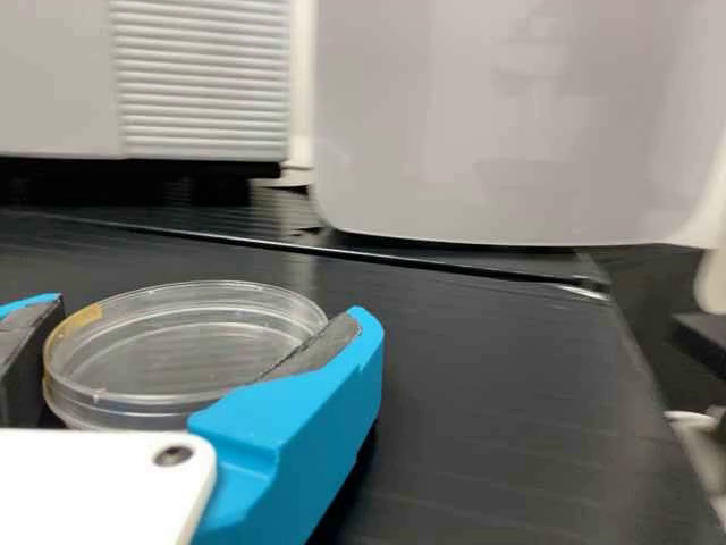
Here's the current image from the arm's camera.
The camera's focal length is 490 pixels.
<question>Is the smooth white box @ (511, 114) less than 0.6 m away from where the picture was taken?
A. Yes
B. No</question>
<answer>A</answer>
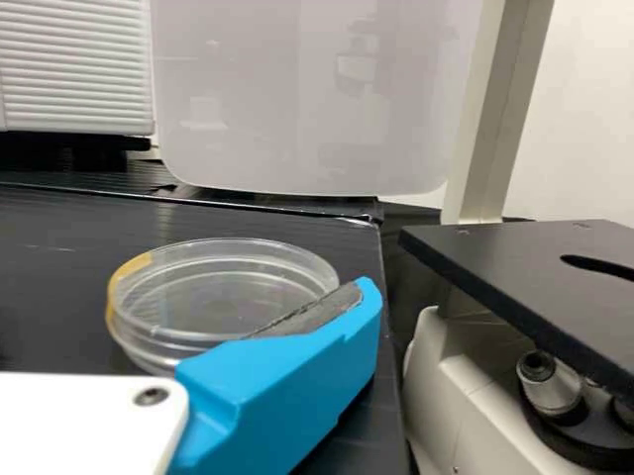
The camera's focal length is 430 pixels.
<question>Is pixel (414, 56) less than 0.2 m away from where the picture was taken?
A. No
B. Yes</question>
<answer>A</answer>
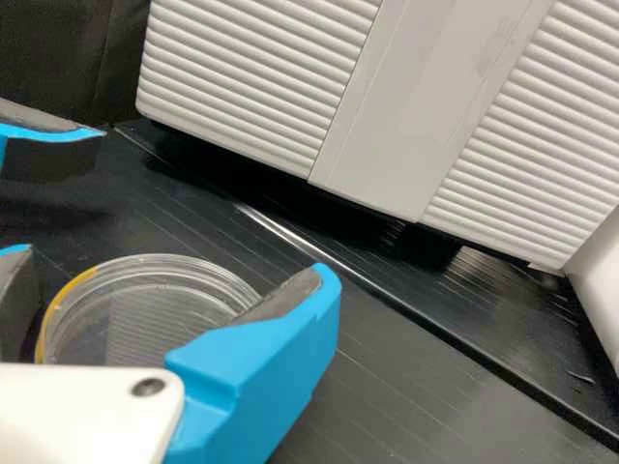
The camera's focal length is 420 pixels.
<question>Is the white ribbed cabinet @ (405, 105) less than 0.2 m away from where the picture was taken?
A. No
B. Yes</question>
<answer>A</answer>
